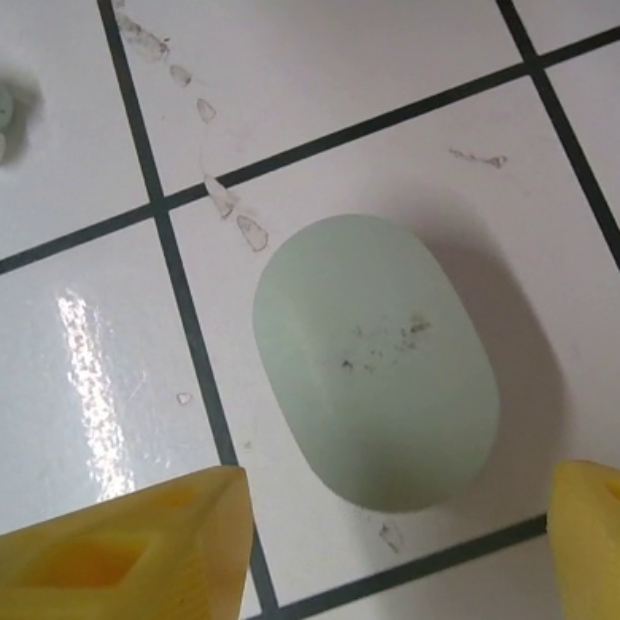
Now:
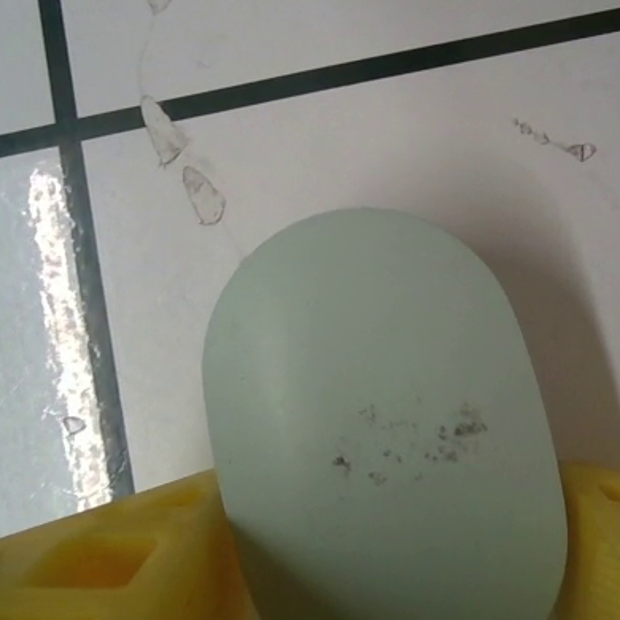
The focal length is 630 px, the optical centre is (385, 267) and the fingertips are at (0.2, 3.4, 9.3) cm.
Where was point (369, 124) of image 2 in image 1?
[353, 168]
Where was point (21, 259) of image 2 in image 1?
[136, 294]
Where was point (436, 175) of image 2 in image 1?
[402, 193]
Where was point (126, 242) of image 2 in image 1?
[204, 270]
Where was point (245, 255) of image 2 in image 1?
[272, 256]
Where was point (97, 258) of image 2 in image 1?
[187, 284]
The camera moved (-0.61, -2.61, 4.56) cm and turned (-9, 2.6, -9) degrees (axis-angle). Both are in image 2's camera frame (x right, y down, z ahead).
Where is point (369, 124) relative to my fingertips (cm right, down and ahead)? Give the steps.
Same point in image 1: (353, 168)
Lens distortion: small
With the camera's turn undone = (353, 168) rotated by (9, -2.6, 9) degrees = (347, 57)
Disparity in y = 57 − 124 = -67 px
Pixels from centre = 57 − 267 = -210 px
Depth = (focal length × move down − pixels from centre × move ahead) ÷ disparity = (630 × (-2.61) − (-210) × 4.56) ÷ (-67) = (-1644.3 − (-957.6)) ÷ (-67) = -686.7 ÷ (-67) = 10.2 cm
Right of the camera = (x − centre x) × depth ÷ focal length = (369 − 385) × 10.2 ÷ 630 = -0.3 cm
Down from the camera = (y − centre y) × depth ÷ focal length = (124 − 267) × 10.2 ÷ 630 = -2.3 cm
From the fingertips = (right, down, depth) − fingertips = (-0.3, -2.3, 10.2) − (0.2, 3.4, 9.3) = (-0.5, -5.7, 0.9) cm
Between the fingers? no
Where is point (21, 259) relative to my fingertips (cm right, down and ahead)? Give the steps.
Same point in image 1: (136, 294)
Lens distortion: small
With the camera's turn undone = (136, 294) rotated by (9, -2.6, 9) degrees = (106, 152)
Disparity in y = 152 − 259 = -107 px
Pixels from centre = 152 − 267 = -115 px
Depth = (focal length × move down − pixels from centre × move ahead) ÷ disparity = (630 × (-2.61) − (-115) × 4.56) ÷ (-107) = (-1644.3 − (-524.4)) ÷ (-107) = -1119.9 ÷ (-107) = 10.5 cm
Right of the camera = (x − centre x) × depth ÷ focal length = (21 − 385) × 10.5 ÷ 630 = -6.1 cm
Down from the camera = (y − centre y) × depth ÷ focal length = (259 − 267) × 10.5 ÷ 630 = -0.1 cm
From the fingertips = (right, down, depth) − fingertips = (-6.1, -0.1, 10.5) − (0.2, 3.4, 9.3) = (-6.3, -3.5, 1.2) cm
Between the fingers? no
